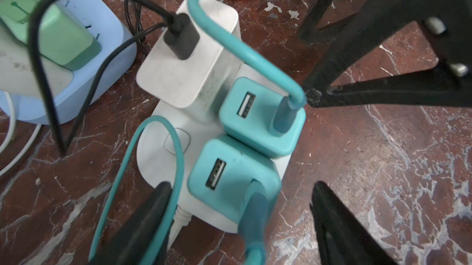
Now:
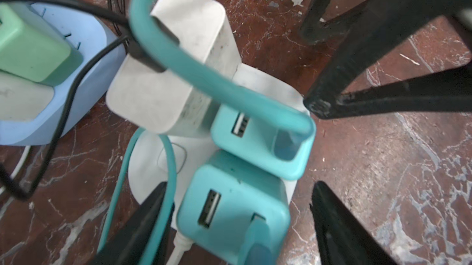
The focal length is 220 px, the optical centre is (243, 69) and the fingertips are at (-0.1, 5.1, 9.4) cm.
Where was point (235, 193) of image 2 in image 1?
[237, 162]
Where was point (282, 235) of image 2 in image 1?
[275, 196]
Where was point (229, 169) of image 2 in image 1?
[233, 144]
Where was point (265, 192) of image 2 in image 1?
[262, 163]
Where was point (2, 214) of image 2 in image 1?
[9, 187]
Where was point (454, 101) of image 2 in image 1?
[421, 95]
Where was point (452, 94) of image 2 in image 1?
[420, 89]
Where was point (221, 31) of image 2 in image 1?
[234, 31]
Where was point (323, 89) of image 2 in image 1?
[317, 78]
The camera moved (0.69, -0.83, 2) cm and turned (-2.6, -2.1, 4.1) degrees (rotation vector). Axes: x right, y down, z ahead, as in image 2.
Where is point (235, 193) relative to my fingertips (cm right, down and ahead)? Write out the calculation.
Same point in image 1: (237, 162)
Lens distortion: small
Corrected for the turn = (237, 162) rotated by (2.6, 2.1, -4.1) degrees = (251, 150)
Parallax in y = 150 - 193 = -43 px
Pixels from centre = 150 - 69 = 81 px
Depth = (focal length * move down - pixels from centre * move ahead) / parallax = (220 * (-0.83) - 81 * 2) / (-43) = (-182.6 - 162) / (-43) = -344.6 / (-43) = 8.0 cm
Right of the camera ~ -0.3 cm
Down from the camera ~ 4.2 cm
Offset = (right, down, depth) - fingertips = (-0.3, 4.2, 8.0) - (-0.1, 5.1, 9.4) = (-0.2, -0.9, -1.4) cm
Would the fingertips close on that exact spot? maybe
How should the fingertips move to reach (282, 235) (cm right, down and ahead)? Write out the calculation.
Same point in image 1: (275, 196)
Lens distortion: small
Corrected for the turn = (275, 196) rotated by (2.6, 2.1, -4.1) degrees = (291, 181)
Parallax in y = 181 - 235 = -54 px
Pixels from centre = 181 - 69 = 112 px
Depth = (focal length * move down - pixels from centre * move ahead) / parallax = (220 * (-0.83) - 112 * 2) / (-54) = (-182.6 - 224) / (-54) = -406.6 / (-54) = 7.5 cm
Right of the camera ~ 1.3 cm
Down from the camera ~ 5.4 cm
Offset = (right, down, depth) - fingertips = (1.3, 5.4, 7.5) - (-0.1, 5.1, 9.4) = (1.4, 0.3, -1.9) cm
Would the fingertips close on that exact spot? yes
